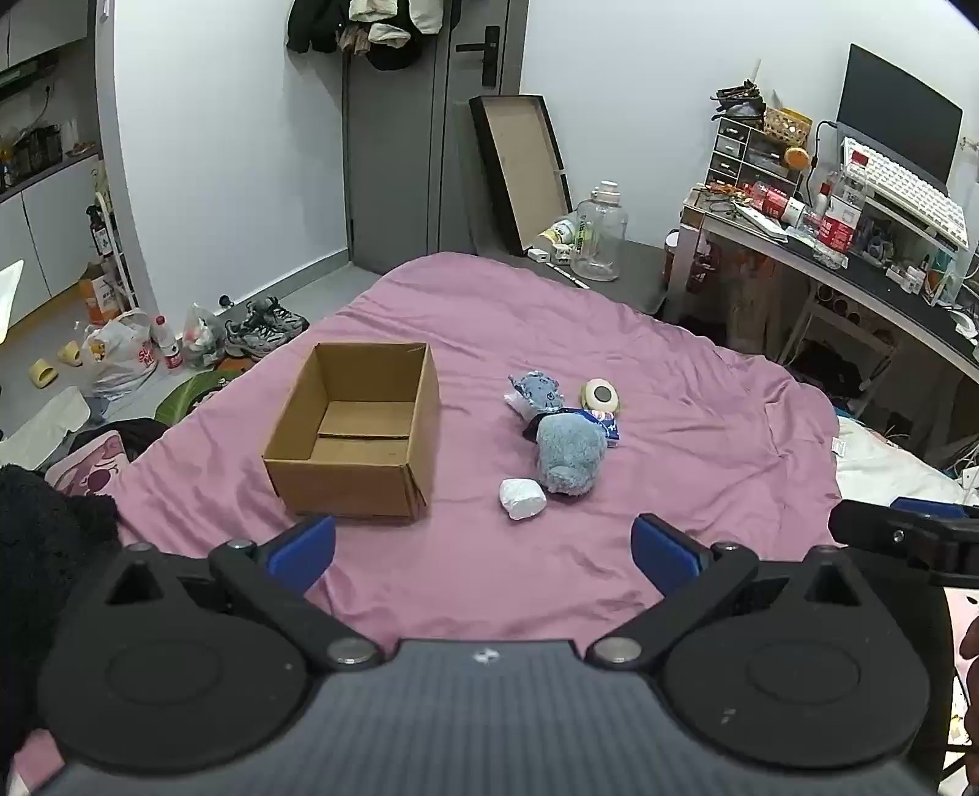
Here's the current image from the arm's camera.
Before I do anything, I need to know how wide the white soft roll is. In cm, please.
5.0 centimeters
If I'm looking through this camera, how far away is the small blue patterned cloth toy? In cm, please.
53.7 centimeters
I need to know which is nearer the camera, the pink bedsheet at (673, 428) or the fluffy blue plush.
the fluffy blue plush
